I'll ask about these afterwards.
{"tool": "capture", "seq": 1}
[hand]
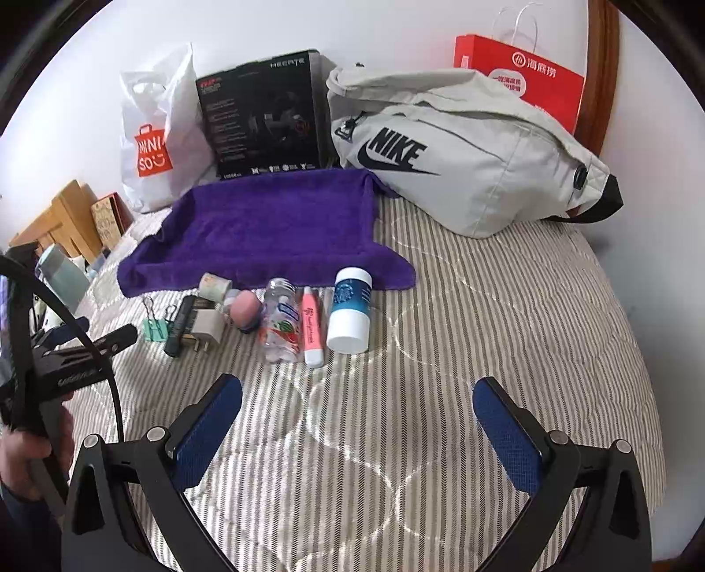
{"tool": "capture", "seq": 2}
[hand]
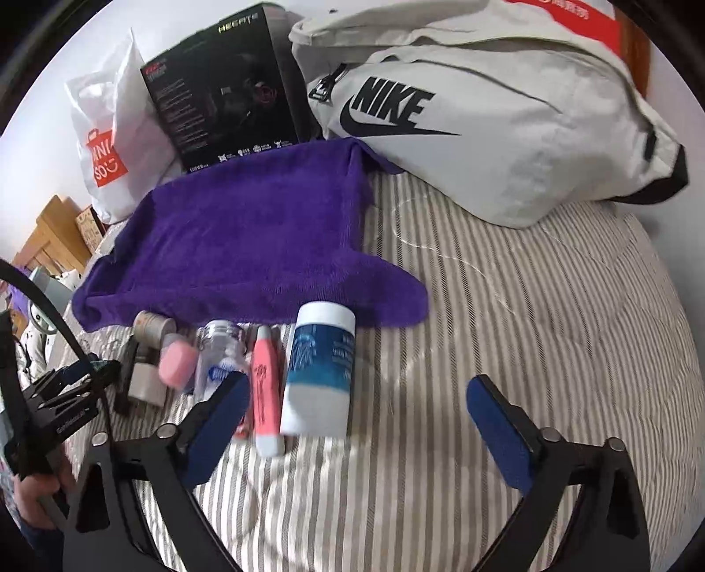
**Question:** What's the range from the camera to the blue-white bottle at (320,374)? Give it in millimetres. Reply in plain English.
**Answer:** 132 mm.

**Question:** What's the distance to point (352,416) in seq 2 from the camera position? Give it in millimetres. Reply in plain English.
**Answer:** Point (352,416) in seq 2 sits about 149 mm away.

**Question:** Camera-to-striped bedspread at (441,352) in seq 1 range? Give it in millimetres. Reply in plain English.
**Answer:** The striped bedspread at (441,352) in seq 1 sits about 237 mm away.

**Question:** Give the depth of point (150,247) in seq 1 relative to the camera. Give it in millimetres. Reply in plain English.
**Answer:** Depth: 311 mm.

